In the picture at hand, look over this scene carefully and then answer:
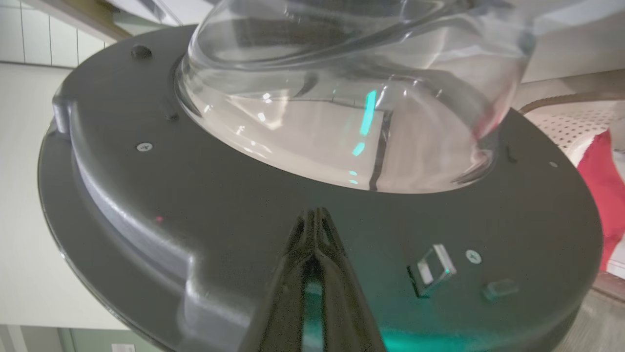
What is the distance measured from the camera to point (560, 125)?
1.338ft

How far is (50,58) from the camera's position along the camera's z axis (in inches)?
32.82

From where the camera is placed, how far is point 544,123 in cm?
40.6
